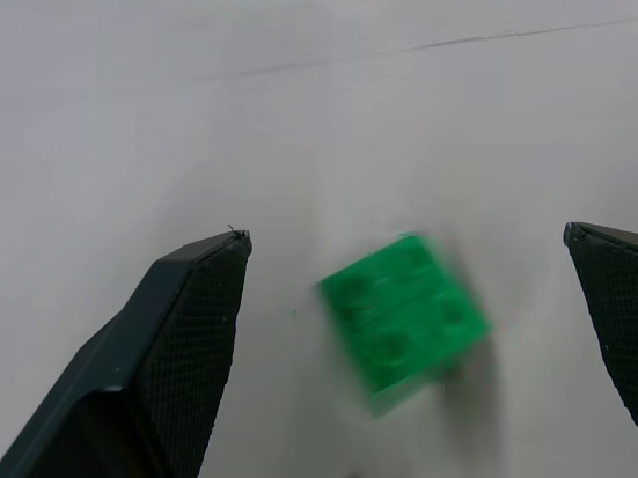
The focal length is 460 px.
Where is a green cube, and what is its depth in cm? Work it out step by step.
Position in the image: (405, 318)
Edges: (347, 348), (461, 287)
Apparent size = sqrt((461 - 347)^2 + (348 - 287)^2) = 129 px
Actual size ≈ 3.5 cm
Distance = focal length * actual size / apparent size = 460 * 3.5 / 129 = 12.5 cm
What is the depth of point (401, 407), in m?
0.133
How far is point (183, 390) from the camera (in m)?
0.066
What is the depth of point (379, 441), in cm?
12.9
